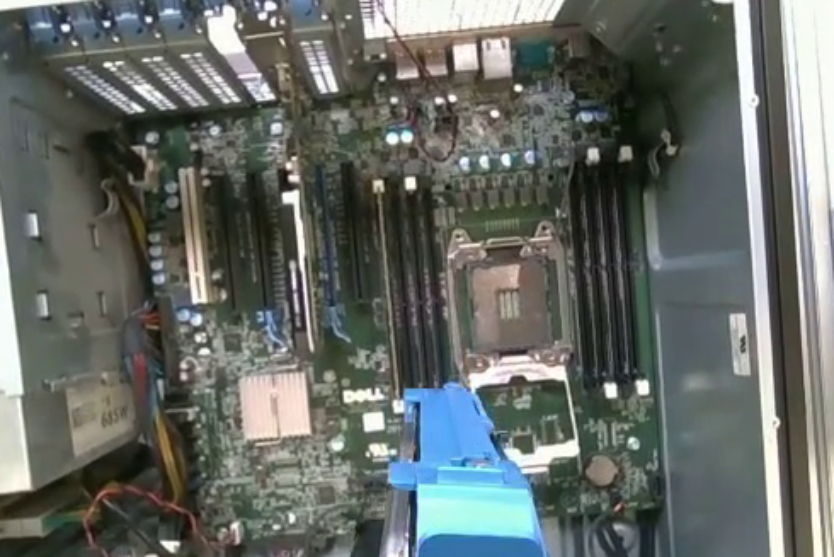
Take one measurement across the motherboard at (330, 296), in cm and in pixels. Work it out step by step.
True size ≈ 31.6 cm
Edges: (161, 312), (644, 268)
Size in the image = √((644 - 161)² + (312 - 268)²) = 485 px
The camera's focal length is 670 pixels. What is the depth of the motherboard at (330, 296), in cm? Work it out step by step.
Distance = focal length · true size / size in the image = 670 · 31.6 / 485 = 43.7 cm
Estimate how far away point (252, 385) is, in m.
0.438
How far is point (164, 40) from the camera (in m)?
0.324
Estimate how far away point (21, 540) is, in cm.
36.3
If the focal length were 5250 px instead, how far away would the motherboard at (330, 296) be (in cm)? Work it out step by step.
Distance = focal length · true size / size in the image = 5250 · 31.6 / 485 = 342.1 cm
